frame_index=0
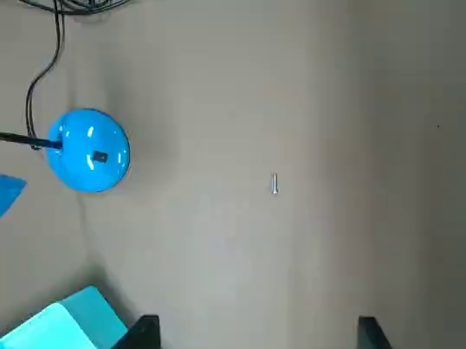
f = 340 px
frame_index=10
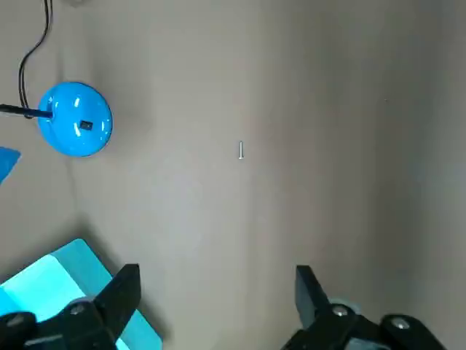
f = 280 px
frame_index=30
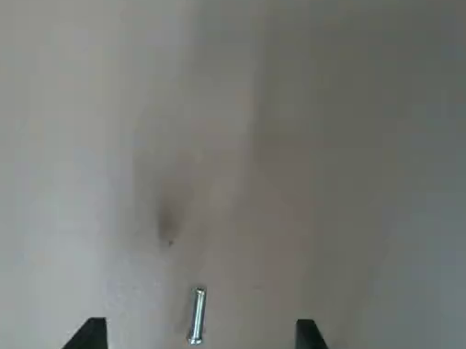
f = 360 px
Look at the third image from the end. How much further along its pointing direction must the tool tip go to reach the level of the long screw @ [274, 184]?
roughly 43.8cm
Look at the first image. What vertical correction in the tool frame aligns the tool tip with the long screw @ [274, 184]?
up 4.5cm
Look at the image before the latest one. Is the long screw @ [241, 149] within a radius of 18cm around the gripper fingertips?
no
